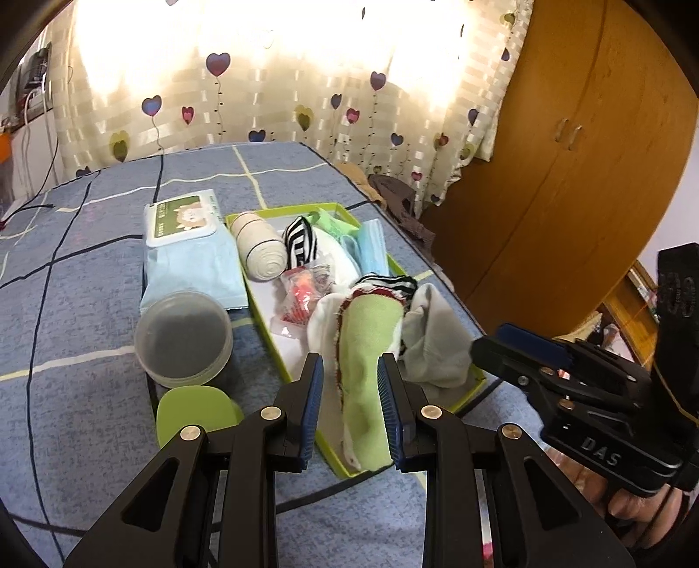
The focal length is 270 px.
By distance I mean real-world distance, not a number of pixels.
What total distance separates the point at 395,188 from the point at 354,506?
94.9cm

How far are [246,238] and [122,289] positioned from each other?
15.1 cm

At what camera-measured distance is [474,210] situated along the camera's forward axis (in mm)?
918

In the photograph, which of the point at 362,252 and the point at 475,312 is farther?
the point at 475,312

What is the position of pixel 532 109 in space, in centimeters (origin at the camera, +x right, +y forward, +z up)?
(62.5, 58.1, 62.3)

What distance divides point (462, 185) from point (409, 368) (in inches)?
37.47

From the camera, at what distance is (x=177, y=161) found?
16.04 inches

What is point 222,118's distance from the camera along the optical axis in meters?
0.51

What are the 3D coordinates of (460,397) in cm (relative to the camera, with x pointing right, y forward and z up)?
(10.2, 21.4, -9.4)

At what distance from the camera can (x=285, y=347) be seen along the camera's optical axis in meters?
0.22

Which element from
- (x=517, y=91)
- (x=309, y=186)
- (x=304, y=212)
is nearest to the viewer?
(x=304, y=212)

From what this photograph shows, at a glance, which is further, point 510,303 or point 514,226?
point 510,303

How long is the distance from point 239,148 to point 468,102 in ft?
2.37

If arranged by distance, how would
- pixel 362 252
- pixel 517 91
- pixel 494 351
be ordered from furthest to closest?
pixel 517 91
pixel 362 252
pixel 494 351

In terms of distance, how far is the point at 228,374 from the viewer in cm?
19.5

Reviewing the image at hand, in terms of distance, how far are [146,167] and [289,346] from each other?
47.9 centimetres

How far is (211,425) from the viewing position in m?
0.12

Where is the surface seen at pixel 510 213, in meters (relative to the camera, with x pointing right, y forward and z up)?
(0.579, 0.799, 0.282)

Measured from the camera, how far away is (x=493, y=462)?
2.39 inches

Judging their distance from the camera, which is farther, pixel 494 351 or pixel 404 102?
pixel 404 102

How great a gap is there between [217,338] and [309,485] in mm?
120

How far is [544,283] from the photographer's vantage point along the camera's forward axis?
0.75 metres

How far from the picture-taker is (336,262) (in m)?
0.27
